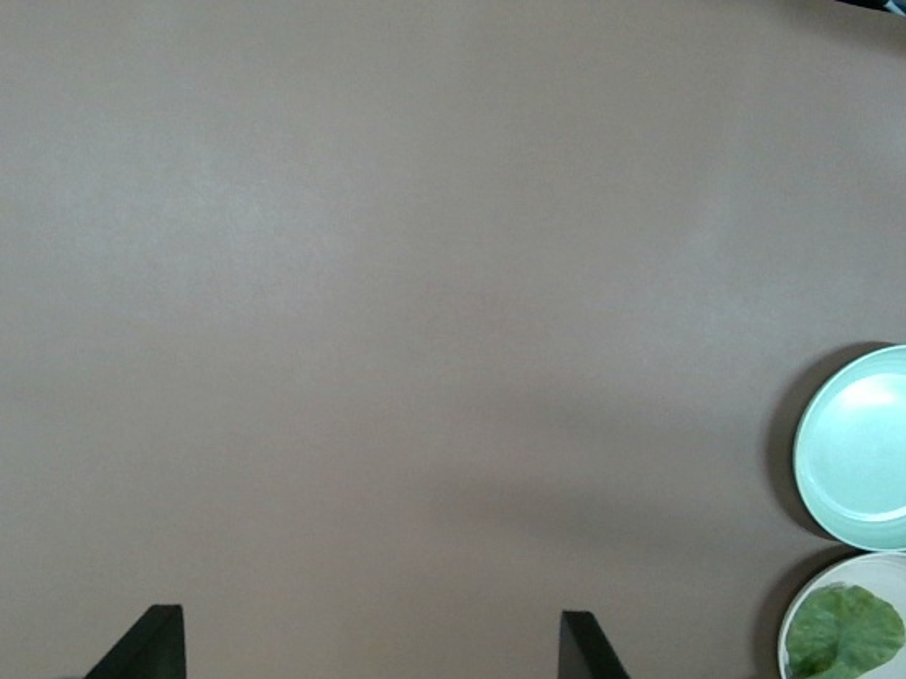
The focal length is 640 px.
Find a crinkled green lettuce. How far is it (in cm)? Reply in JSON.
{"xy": [844, 632], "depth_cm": 63.0}
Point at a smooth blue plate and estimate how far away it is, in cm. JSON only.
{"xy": [865, 428], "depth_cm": 60.5}
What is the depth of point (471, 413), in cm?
60.4
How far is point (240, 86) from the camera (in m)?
0.557
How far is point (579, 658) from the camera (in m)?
0.130
